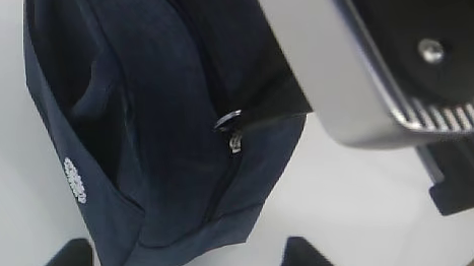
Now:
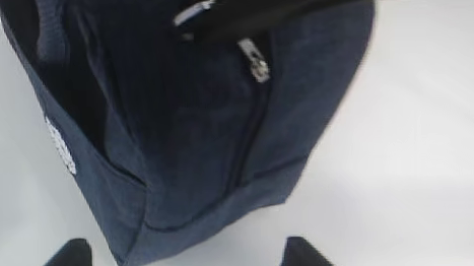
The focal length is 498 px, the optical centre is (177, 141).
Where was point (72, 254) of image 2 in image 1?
on the gripper
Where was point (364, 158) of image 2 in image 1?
[297, 191]
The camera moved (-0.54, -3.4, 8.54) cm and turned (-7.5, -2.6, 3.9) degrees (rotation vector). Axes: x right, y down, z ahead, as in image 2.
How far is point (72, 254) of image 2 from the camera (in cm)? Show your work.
In image 1: it moves with the camera, so can't triangulate
Depth by eye ≈ 10.7 cm
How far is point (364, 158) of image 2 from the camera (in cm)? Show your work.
In image 1: (297, 191)
Lens distortion: small
Corrected for the turn = (297, 191) rotated by (7.5, 2.6, -3.9) degrees = (322, 117)
Disparity in x = 322 − 364 = -42 px
Pixels from centre = 322 − 177 = 145 px
Depth = (focal length × move right − pixels from centre × move ahead) ÷ disparity = (498 × (-0.54) − 145 × 8.54) ÷ (-42) = (-268.92 − 1238.3) ÷ (-42) = -1507.22 ÷ (-42) = 35.9 cm
